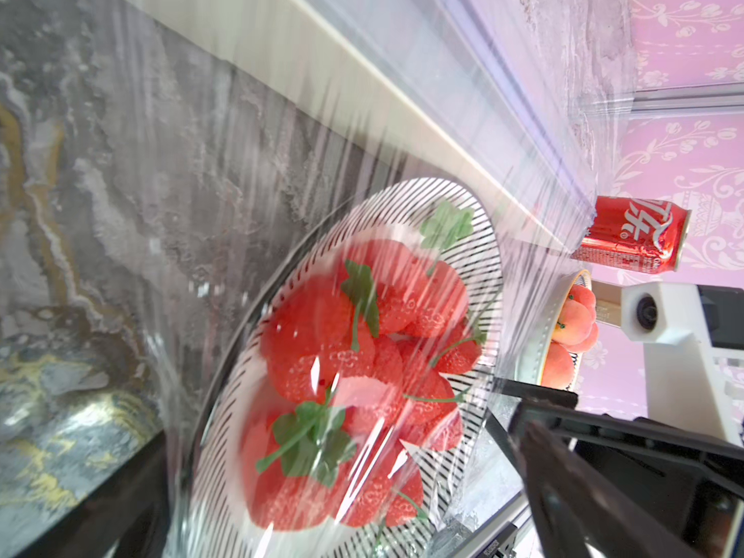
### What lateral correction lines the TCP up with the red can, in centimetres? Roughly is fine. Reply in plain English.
Looks like 26 cm right.

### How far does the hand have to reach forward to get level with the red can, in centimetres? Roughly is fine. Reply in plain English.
22 cm or so.

